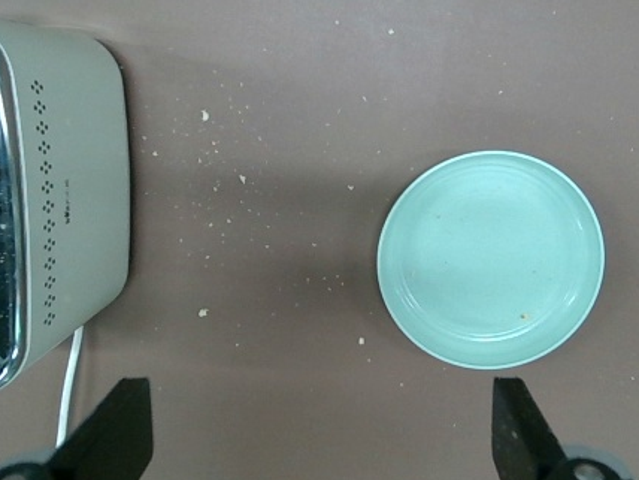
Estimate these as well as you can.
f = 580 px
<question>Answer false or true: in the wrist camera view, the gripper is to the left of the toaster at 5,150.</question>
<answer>false</answer>
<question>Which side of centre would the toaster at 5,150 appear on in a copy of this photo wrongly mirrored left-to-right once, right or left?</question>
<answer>right</answer>
